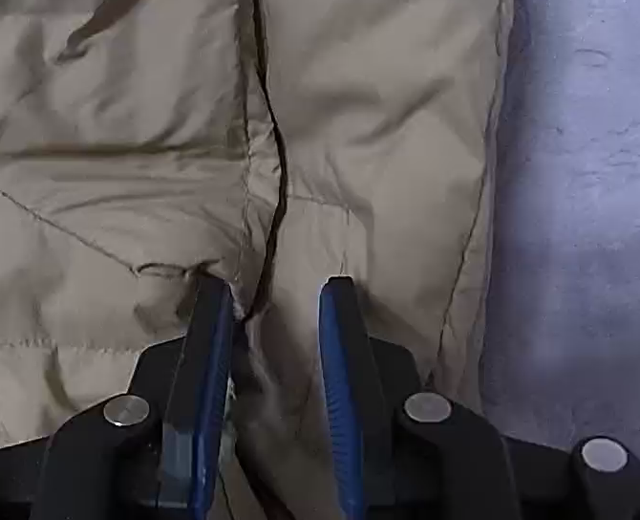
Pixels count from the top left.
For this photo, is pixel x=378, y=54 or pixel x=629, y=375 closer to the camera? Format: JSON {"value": "pixel x=378, y=54"}
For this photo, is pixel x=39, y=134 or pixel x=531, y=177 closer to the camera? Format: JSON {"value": "pixel x=39, y=134"}
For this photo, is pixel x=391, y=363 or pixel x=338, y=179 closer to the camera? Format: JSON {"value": "pixel x=391, y=363"}
